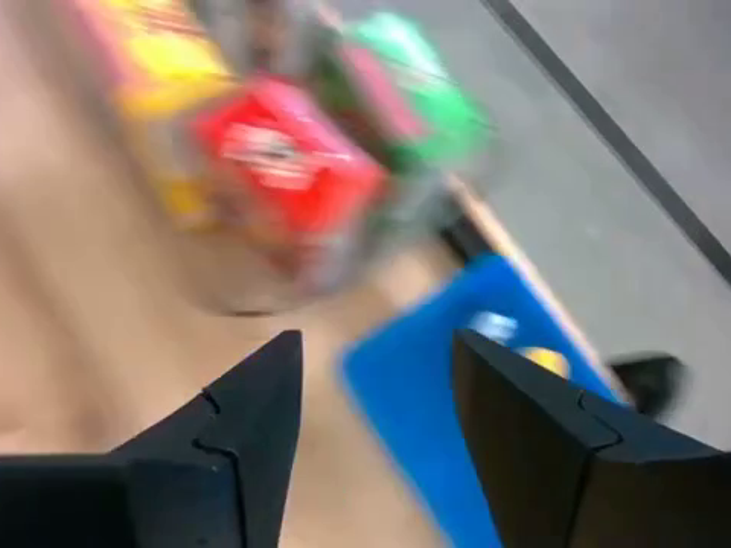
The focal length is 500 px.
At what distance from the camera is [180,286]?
11.62 inches

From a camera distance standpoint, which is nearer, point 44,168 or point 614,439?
point 614,439

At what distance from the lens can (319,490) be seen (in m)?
0.273

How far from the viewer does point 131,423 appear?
266 mm

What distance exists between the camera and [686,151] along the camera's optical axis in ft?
5.151

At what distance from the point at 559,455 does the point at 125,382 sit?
0.263m

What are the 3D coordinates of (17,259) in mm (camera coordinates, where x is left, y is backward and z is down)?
(206, -281, -9)

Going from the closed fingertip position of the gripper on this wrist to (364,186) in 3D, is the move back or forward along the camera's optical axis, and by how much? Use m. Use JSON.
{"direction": "forward", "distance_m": 0.087}

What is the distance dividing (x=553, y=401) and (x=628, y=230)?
1.542 metres

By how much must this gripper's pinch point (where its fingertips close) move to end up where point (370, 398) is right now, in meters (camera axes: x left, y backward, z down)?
(0.002, -0.158, 0.049)

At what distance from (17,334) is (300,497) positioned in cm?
18.3

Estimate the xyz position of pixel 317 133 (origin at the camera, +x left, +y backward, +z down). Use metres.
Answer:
(0.020, -0.199, -0.057)

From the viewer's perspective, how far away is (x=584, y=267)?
136.3 centimetres

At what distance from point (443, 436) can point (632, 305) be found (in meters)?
1.258

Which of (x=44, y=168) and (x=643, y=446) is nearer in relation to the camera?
(x=643, y=446)

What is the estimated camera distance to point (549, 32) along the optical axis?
1.630m

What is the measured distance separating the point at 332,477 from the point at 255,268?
13.0cm

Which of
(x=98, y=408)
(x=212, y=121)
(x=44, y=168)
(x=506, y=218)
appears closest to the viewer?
(x=212, y=121)

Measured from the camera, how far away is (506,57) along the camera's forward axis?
155.3cm

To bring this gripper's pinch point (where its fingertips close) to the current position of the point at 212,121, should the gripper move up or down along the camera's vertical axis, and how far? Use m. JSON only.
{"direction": "up", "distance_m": 0.078}

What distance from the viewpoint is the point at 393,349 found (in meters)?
0.262

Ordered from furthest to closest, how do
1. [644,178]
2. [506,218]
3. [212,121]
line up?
[644,178]
[506,218]
[212,121]

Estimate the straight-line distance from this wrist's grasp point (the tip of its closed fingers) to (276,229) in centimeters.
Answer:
9.9

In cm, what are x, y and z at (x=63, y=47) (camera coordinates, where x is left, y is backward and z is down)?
(21.1, -33.2, -15.8)

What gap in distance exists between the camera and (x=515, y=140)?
57.30 inches

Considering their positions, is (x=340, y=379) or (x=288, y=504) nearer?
(x=288, y=504)

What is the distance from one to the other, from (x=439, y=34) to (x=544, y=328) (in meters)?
1.475
